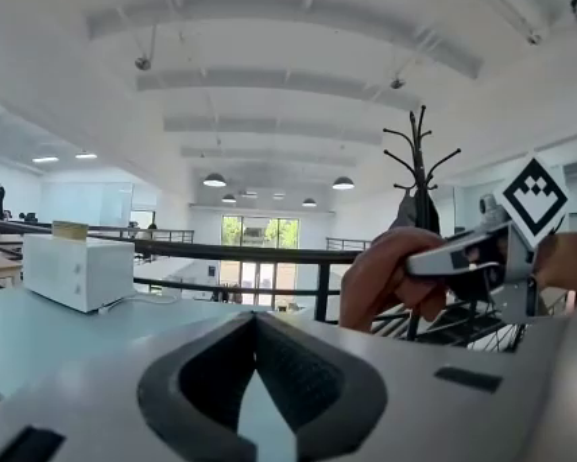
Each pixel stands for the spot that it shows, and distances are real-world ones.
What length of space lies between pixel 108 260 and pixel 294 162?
560.2 centimetres

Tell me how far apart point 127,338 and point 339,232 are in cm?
638.3

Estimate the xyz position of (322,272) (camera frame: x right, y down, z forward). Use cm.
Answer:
(19.4, 23.4, 114.8)

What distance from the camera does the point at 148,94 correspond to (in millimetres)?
2936

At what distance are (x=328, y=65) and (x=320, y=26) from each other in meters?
0.938

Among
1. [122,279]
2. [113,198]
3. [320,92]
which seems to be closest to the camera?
[122,279]

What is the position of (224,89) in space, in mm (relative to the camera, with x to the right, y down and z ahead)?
(-1136, -2676, 3167)

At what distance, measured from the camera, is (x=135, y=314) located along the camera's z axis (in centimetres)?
62.3

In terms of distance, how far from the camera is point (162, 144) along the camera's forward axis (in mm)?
4229

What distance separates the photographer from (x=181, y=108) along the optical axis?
141.83 inches

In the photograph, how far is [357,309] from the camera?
24.1 centimetres

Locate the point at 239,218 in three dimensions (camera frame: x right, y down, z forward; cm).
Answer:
(-148.5, -35.8, 603.6)

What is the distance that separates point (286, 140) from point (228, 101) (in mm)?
1848

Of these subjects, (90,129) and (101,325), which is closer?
(101,325)

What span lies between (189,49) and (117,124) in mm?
1844

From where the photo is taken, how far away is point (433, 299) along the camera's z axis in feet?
0.751

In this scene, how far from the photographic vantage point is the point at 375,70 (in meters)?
2.823

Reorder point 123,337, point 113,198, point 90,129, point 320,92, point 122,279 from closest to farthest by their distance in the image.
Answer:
1. point 123,337
2. point 122,279
3. point 90,129
4. point 320,92
5. point 113,198

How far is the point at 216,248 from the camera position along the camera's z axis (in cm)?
102.5

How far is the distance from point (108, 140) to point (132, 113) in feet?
2.887

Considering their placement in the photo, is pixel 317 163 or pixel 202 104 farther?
pixel 317 163

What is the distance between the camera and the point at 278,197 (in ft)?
20.833
